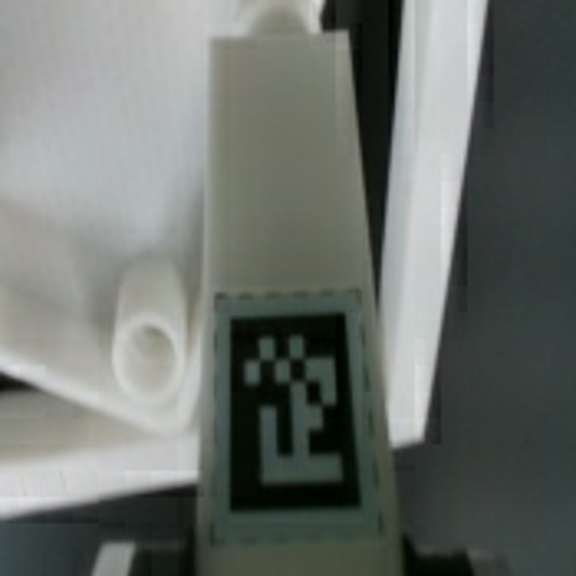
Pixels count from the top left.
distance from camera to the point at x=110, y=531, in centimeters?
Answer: 31.4
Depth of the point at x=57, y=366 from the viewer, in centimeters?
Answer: 23.6
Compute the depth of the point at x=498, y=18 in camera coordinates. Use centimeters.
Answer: 22.9
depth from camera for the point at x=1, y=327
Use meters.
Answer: 0.230
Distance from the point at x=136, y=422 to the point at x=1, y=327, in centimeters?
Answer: 6.5
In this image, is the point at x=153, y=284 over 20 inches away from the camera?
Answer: no
